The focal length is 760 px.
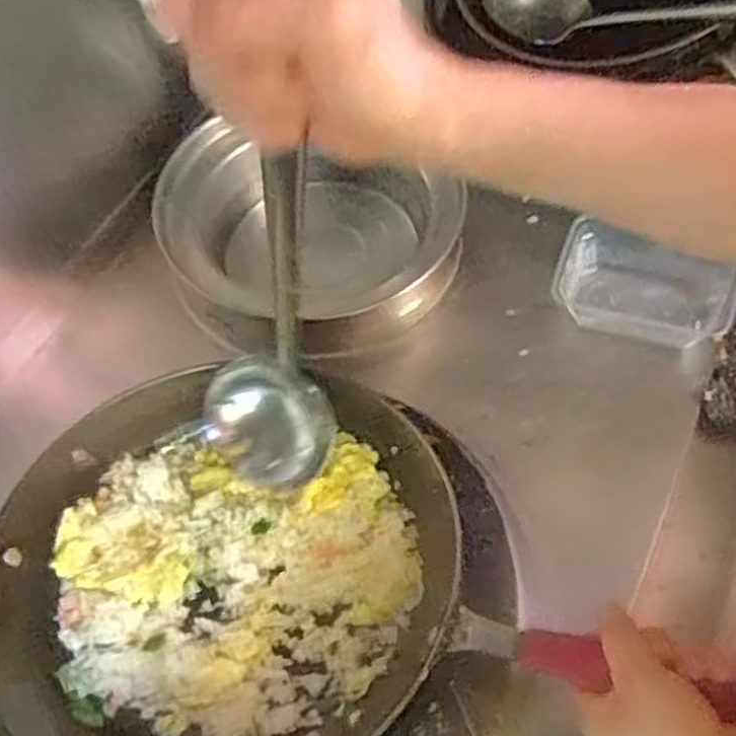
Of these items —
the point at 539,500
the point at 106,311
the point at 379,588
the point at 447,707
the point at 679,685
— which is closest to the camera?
the point at 679,685

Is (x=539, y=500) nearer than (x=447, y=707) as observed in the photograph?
No

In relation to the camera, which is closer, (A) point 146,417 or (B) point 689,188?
(B) point 689,188

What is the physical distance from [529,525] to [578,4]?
55.8 cm

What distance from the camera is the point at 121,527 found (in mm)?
593

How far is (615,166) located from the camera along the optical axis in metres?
0.333

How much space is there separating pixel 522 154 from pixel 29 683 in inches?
18.36

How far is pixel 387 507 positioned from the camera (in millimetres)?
585

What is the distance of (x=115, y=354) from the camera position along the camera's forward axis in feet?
2.746

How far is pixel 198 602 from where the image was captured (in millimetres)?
581

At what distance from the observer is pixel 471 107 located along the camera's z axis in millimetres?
313

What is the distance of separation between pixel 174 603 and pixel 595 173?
0.431 m

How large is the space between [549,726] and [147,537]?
0.344m

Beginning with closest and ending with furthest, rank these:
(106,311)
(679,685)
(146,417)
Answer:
(679,685)
(146,417)
(106,311)

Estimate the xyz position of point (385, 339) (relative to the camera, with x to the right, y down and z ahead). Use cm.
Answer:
(2.0, -2.5, 77.4)

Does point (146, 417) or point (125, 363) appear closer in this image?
point (146, 417)

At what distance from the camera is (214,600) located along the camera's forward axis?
1.907ft

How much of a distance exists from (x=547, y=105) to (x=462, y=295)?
1.512 ft

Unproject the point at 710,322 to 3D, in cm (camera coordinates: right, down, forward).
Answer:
(32.7, -4.1, 70.2)

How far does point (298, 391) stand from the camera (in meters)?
0.552

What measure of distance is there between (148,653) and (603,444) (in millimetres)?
435

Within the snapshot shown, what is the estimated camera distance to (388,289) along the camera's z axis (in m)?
0.745

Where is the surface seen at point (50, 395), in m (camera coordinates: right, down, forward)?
(-0.313, 0.033, 0.793)
